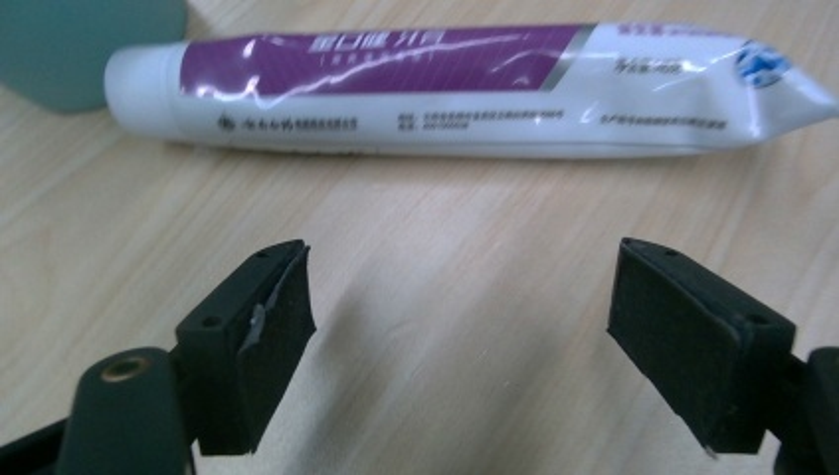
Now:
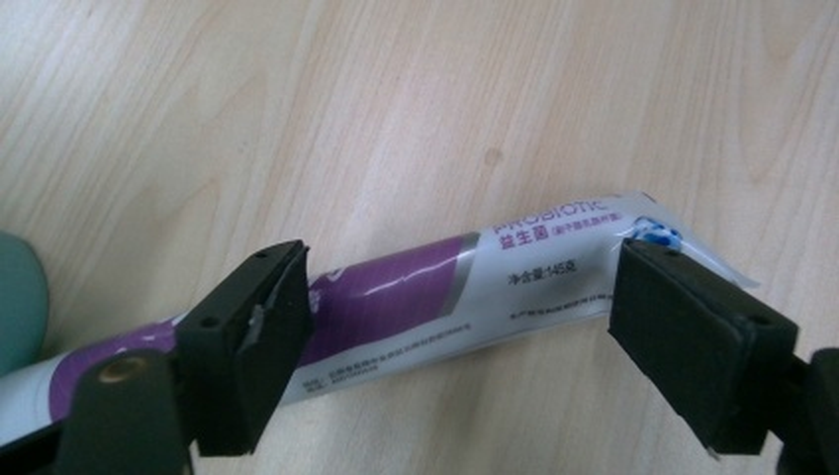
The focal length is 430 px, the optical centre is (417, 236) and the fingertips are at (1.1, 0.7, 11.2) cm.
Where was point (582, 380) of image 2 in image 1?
[647, 223]
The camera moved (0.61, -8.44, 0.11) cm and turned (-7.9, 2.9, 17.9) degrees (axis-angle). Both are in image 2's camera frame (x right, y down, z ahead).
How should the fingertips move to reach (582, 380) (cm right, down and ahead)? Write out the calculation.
Match in image 1: (647, 223)
Lens distortion: small
Without the rotation = (647, 223) rotated by (7.9, -2.9, -17.9) degrees = (601, 98)
Shift in y = 98 − 380 = -282 px
Pixels from centre = 98 − 236 = -138 px
Depth = (focal length × move down − pixels from centre × move ahead) / shift = (430 × (-8.44) − (-138) × 0.11) / (-282) = (-3629.2 − (-15.18)) / (-282) = -3614.02 / (-282) = 12.8 cm
Right of the camera = (x − centre x) × depth / focal length = (582 − 417) × 12.8 / 430 = 4.9 cm
Down from the camera = (y − centre y) × depth / focal length = (380 − 236) × 12.8 / 430 = 4.3 cm
From the fingertips = (right, down, depth) − fingertips = (4.9, 4.3, 12.8) − (1.1, 0.7, 11.2) = (3.8, 3.6, 1.6) cm
Between the fingers? no
